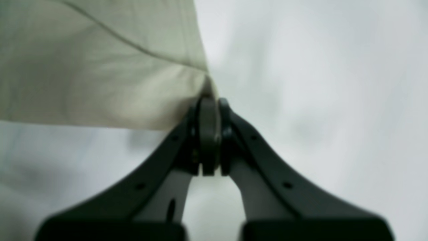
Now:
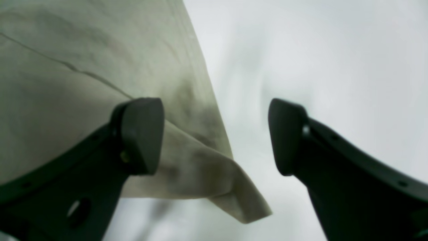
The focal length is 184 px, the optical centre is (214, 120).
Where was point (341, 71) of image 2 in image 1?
[317, 51]
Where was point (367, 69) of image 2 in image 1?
[344, 51]
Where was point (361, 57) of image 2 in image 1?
[340, 37]
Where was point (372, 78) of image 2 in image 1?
[349, 61]
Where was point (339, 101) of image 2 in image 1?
[312, 84]
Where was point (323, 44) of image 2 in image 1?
[300, 19]
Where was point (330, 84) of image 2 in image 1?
[303, 65]
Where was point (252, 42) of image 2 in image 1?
[222, 10]
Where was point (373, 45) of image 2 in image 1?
[354, 25]
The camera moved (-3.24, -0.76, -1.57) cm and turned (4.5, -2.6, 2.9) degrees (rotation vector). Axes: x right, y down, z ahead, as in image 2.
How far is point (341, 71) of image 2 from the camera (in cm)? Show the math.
In image 1: (317, 51)
Lens distortion: small
With the camera's turn undone = (317, 51) rotated by (-4.5, 2.6, -2.9) degrees = (322, 60)
Parallax in x = 322 − 341 = -19 px
Pixels from centre = 322 − 214 = 108 px
Depth = (focal length × move right − pixels from centre × move ahead) ÷ parallax = (184 × (-3.24) − 108 × (-1.57)) ÷ (-19) = (-596.16 − (-169.56)) ÷ (-19) = -426.6 ÷ (-19) = 22.5 cm
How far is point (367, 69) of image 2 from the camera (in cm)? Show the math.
In image 1: (344, 51)
Lens distortion: small
With the camera's turn undone = (344, 51) rotated by (-4.5, 2.6, -2.9) degrees = (350, 58)
Parallax in x = 350 − 367 = -17 px
Pixels from centre = 350 − 214 = 136 px
Depth = (focal length × move right − pixels from centre × move ahead) ÷ parallax = (184 × (-3.24) − 136 × (-1.57)) ÷ (-17) = (-596.16 − (-213.52)) ÷ (-17) = -382.64 ÷ (-17) = 22.5 cm
